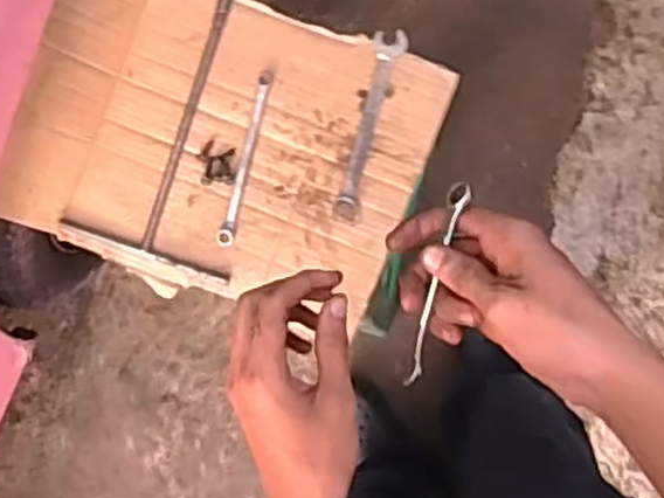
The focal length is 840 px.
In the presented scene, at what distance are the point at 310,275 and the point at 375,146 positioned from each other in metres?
0.430

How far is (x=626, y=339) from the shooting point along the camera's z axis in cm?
41.5

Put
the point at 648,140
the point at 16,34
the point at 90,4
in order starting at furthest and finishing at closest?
the point at 648,140 > the point at 90,4 > the point at 16,34

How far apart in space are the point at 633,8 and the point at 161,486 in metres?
1.058

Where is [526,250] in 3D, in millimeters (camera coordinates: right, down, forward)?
(99, 1, 433)

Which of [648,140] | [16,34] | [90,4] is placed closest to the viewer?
[16,34]

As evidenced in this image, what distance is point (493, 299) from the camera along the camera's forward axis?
0.433m

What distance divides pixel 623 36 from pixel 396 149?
63.6cm

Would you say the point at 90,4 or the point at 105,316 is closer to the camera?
the point at 90,4

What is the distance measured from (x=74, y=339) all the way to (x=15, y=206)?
0.562 meters

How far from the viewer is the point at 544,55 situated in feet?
4.368

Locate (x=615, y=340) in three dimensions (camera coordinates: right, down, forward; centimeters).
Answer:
(13.8, 4.5, 41.5)

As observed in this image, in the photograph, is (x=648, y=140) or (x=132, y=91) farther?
(x=648, y=140)

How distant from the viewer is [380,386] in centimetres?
129.3

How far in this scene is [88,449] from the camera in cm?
136.0

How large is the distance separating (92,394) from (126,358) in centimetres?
8.2

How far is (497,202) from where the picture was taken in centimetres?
132.7

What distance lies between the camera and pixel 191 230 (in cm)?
88.9

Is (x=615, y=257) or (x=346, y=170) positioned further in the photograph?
(x=615, y=257)

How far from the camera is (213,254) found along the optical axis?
890 mm

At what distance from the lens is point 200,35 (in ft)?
2.905

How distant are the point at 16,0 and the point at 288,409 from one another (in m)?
0.431

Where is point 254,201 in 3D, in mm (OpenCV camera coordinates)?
(-83, -50, 888)
